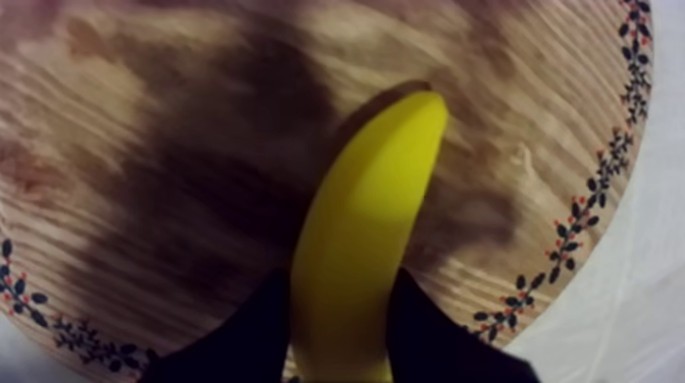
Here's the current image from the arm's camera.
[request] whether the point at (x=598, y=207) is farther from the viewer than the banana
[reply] yes
